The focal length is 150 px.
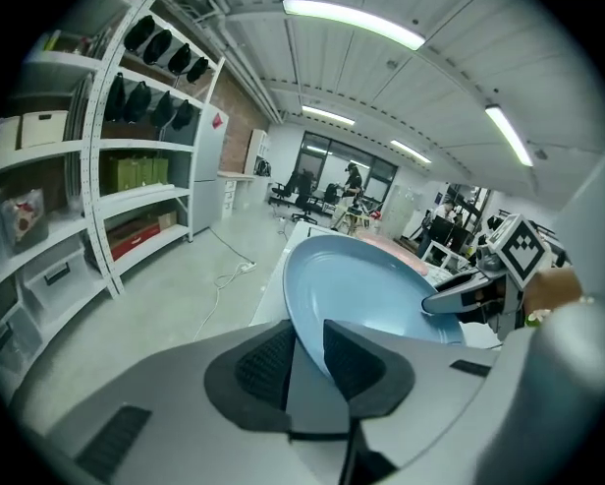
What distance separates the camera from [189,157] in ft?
3.872

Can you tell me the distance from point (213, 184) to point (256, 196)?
2.157m

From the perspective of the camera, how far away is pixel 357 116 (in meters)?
2.963

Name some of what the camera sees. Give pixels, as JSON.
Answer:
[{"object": "blue plate", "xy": [373, 287]}]

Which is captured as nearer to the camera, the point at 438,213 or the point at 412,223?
the point at 438,213

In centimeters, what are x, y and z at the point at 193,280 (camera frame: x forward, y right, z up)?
(109.1, -92.8, -32.1)

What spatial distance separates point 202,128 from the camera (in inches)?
45.74

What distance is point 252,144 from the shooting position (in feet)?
11.201

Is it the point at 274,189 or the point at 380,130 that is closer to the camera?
the point at 380,130

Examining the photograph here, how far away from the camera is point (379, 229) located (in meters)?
4.979

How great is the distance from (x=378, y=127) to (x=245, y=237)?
4.195 metres

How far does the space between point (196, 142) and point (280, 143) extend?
159.60 inches

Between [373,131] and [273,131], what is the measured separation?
312.5 cm

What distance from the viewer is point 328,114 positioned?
2.715m

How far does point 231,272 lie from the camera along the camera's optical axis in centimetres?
133.4

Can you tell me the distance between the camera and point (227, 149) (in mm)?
2641

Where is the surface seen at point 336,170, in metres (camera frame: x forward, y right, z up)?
(4.779, 1.153, 2.476)

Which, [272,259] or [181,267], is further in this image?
[272,259]
